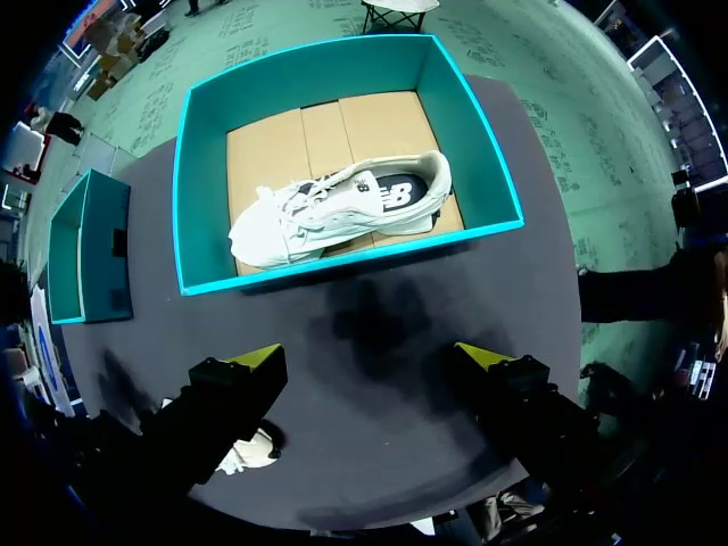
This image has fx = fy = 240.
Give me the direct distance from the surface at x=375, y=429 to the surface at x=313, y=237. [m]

Approximately 0.316 m.

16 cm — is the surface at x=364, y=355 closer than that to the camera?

Nope

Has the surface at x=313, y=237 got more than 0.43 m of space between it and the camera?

Nope

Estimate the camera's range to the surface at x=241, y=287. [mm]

Approximately 228 mm.

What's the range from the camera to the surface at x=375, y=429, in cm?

Around 32.5 cm.

